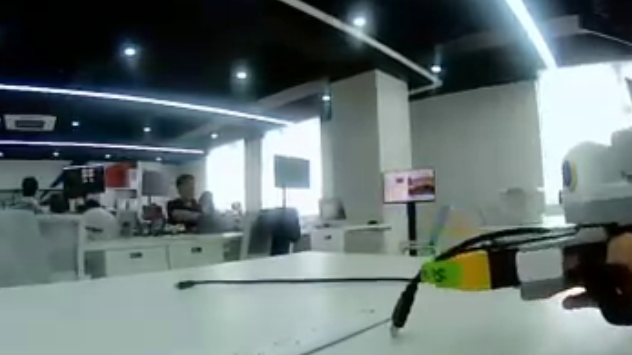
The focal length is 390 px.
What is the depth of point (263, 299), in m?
0.52
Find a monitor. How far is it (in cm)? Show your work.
Location: (407, 186)
Edges: (385, 186), (434, 186)
Size in pixels = 434 - 385 = 49 px
Real size ~ 55.4 cm
Depth = focal length * real size / size in pixels = 390 * 55.4 / 49 = 440.9 cm
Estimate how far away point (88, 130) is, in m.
5.20
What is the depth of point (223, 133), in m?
6.36
